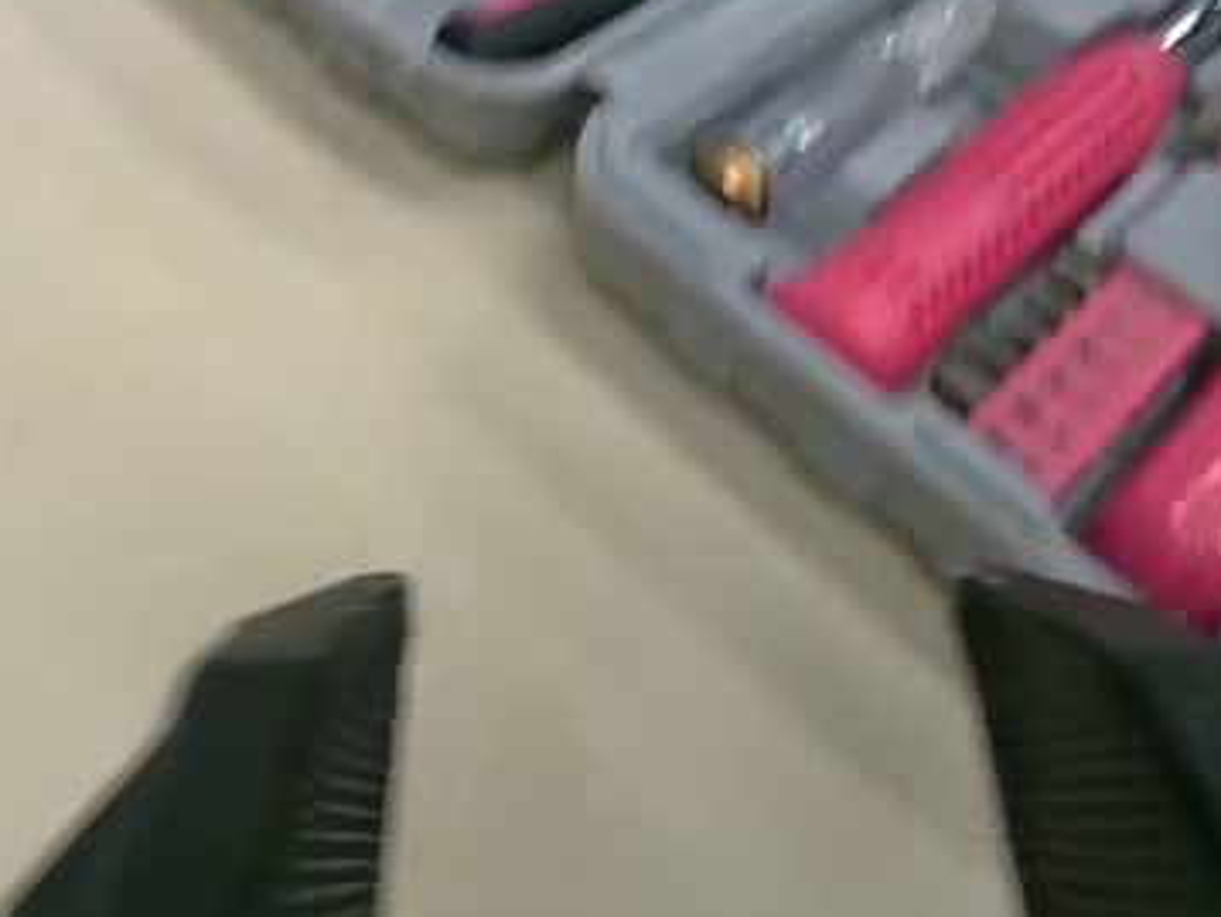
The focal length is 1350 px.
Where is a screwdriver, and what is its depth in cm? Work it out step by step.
Location: (1076, 134)
Edges: (1019, 98), (1100, 203)
Span in pixels = sqrt((1100 - 1019)**2 + (203 - 98)**2) = 133 px
Physical span ~ 2.2 cm
Depth = focal length * physical span / span in pixels = 1350 * 2.2 / 133 = 22.3 cm
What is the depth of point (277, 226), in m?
0.20
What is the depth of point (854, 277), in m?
0.19
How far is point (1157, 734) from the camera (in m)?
0.07
